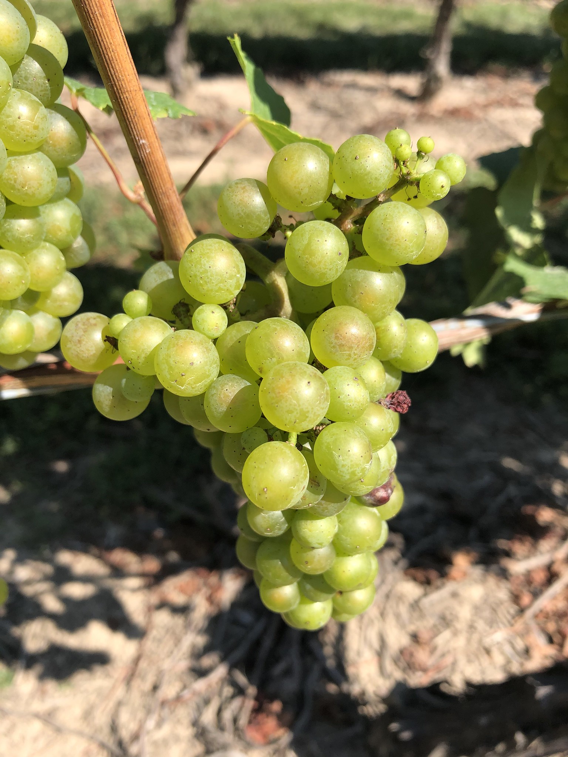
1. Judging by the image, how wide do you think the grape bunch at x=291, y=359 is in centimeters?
Around 8 centimeters
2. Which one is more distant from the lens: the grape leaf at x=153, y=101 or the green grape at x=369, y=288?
The grape leaf
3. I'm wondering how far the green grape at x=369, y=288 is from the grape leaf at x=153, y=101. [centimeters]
Around 9 centimeters
